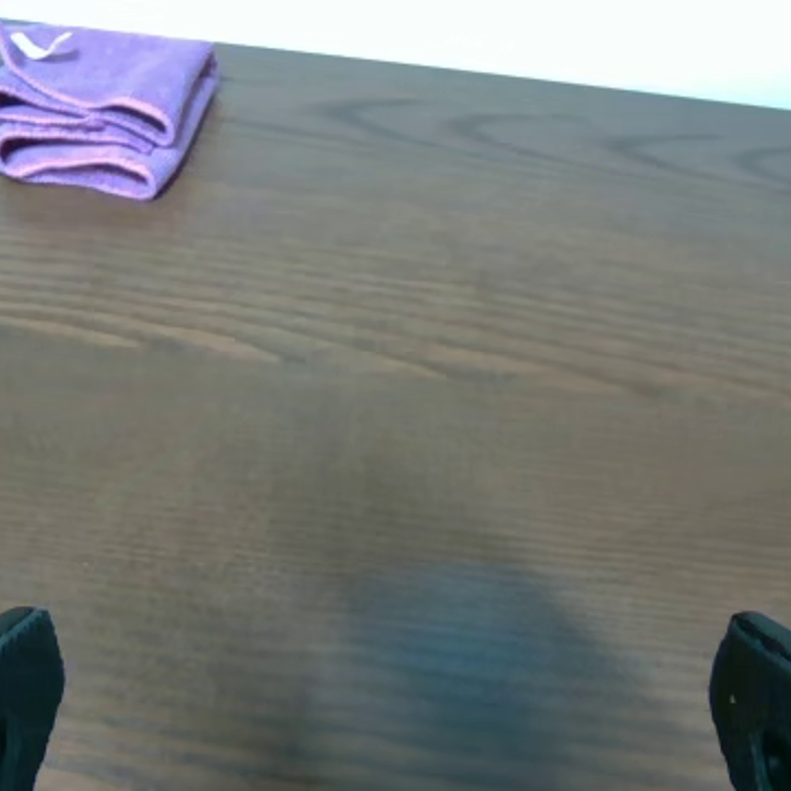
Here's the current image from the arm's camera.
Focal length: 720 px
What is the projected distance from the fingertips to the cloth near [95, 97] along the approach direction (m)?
0.347 m
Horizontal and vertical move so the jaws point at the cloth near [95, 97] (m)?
left: 0.156 m and up: 0.049 m
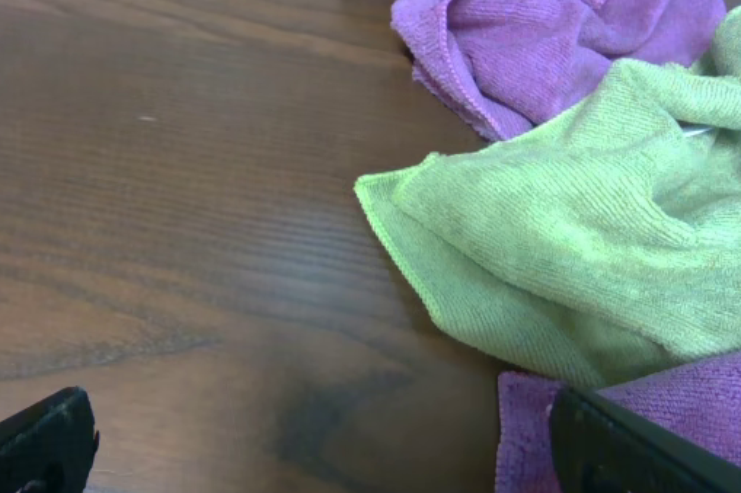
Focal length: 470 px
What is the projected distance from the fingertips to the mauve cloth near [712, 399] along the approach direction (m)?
0.046 m
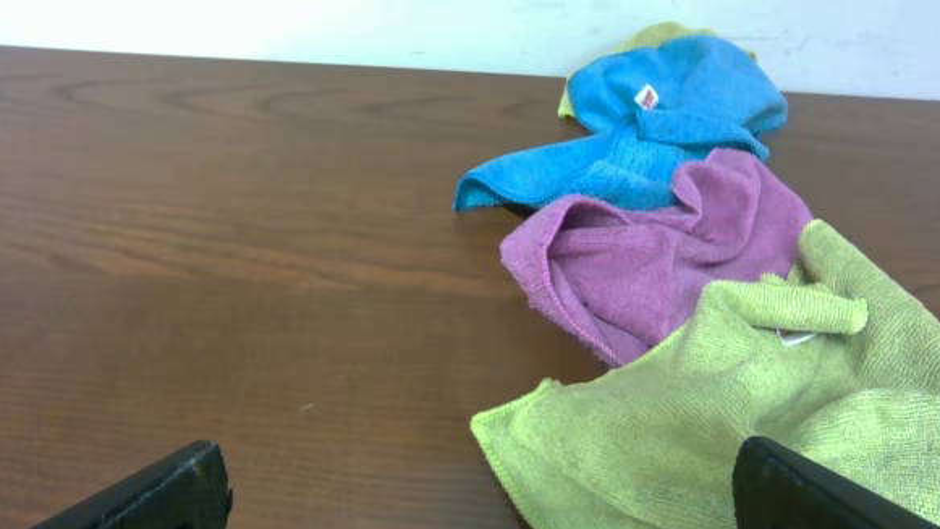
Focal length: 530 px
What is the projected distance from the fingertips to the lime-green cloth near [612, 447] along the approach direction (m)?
0.100 m
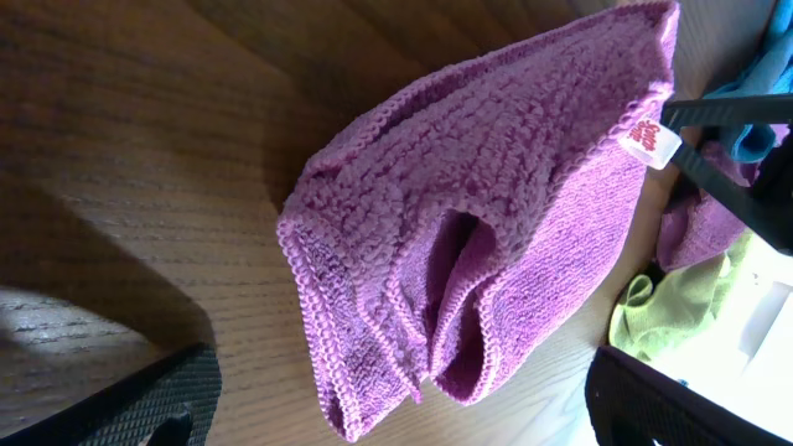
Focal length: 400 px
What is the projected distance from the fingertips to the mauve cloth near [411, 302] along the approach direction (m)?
0.019 m
